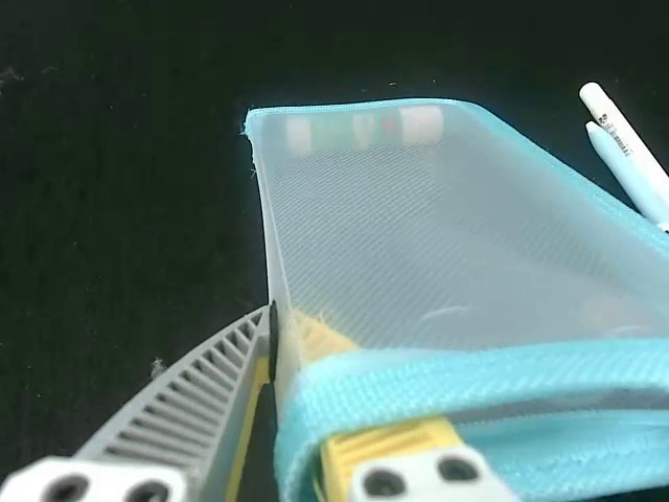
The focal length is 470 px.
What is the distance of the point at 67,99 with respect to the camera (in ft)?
0.915

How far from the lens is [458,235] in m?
0.224

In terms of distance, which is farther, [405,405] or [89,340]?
[89,340]

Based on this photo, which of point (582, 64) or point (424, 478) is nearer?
point (424, 478)

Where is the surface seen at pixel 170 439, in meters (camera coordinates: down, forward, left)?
(0.035, 0.086, 0.027)

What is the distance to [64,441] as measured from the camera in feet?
0.776

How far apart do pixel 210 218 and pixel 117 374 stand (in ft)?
0.309

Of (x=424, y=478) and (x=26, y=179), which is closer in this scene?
(x=424, y=478)

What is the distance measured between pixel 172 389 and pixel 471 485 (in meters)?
0.061

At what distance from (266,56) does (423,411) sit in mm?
251

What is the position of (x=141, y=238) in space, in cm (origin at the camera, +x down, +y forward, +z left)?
(-0.3, 26.2, 10.0)

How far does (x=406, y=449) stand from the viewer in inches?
3.18

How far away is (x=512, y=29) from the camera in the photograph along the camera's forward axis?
29.3 centimetres

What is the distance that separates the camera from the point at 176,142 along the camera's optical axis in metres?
0.274

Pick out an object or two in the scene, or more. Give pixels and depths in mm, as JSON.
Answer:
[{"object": "pouch", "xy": [439, 241], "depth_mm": 222}]

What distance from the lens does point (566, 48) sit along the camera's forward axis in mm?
291

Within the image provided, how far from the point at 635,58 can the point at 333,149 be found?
0.197m

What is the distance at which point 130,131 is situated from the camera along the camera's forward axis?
27.5 centimetres
